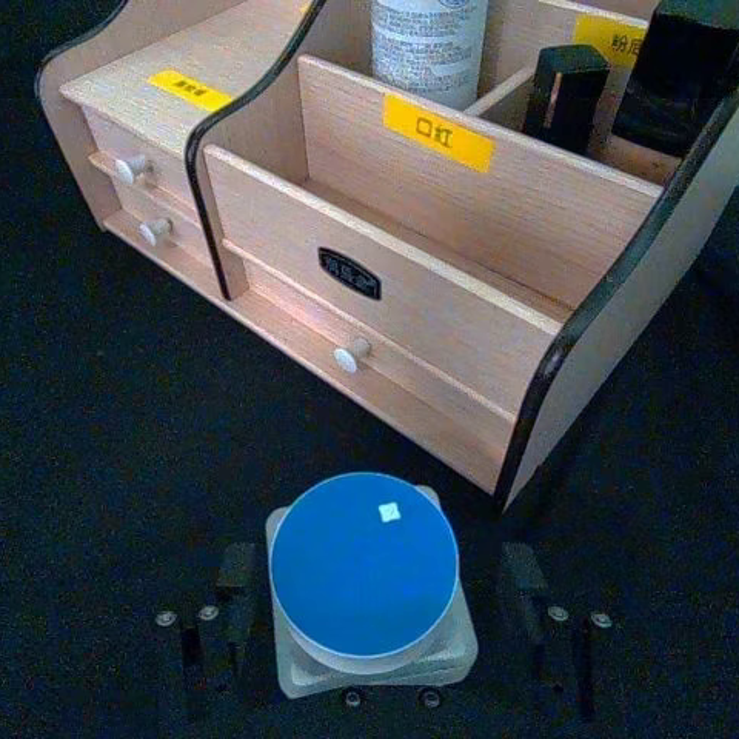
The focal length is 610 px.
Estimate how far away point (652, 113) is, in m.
0.192
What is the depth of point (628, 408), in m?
0.261
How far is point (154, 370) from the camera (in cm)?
28.8
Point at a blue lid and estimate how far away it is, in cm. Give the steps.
Location: (362, 568)
Edges: (270, 565), (458, 565)
Size in pixels = 458 − 270 = 188 px
Physical size ≈ 5.2 cm
Depth = focal length × physical size ÷ size in pixels = 610 × 5.2 ÷ 188 = 16.9 cm
